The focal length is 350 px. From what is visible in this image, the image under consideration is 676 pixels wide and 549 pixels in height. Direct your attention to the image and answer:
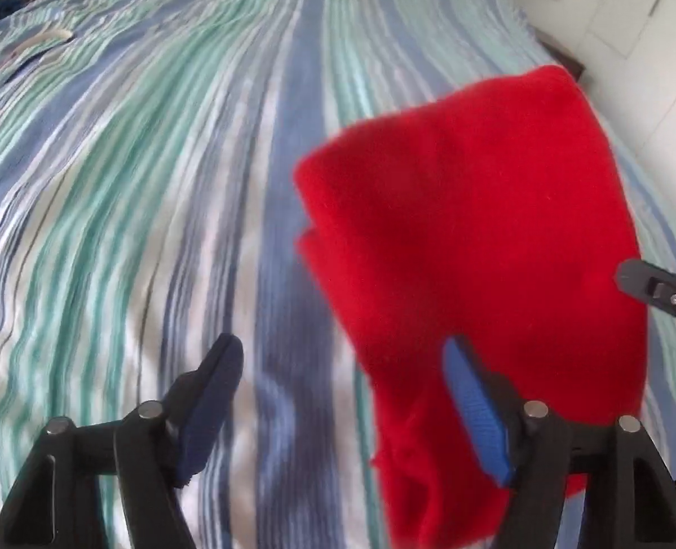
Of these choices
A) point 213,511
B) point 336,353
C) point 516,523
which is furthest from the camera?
point 336,353

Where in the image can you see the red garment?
[475,235]

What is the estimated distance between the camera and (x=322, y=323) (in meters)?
0.225

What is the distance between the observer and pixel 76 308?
191 mm

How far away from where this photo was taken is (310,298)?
0.232 meters

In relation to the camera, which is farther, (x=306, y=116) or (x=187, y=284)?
(x=306, y=116)

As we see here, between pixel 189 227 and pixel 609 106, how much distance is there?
1.877 metres

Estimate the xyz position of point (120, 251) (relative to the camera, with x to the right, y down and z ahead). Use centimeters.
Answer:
(-16.0, -1.4, 22.1)

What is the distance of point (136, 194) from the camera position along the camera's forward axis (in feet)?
0.817

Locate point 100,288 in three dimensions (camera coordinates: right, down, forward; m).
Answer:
(-0.167, 0.013, 0.203)

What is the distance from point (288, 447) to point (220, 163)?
0.234 metres

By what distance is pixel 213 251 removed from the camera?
9.37 inches

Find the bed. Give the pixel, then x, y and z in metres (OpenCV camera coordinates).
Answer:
(149, 156), at (-0.175, -0.105, 0.275)

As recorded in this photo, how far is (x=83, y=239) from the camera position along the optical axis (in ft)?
0.712

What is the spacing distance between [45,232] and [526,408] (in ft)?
1.064

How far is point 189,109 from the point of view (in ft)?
1.052

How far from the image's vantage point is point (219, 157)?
0.287 m

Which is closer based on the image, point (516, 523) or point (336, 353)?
point (516, 523)

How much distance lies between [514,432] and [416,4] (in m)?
1.107
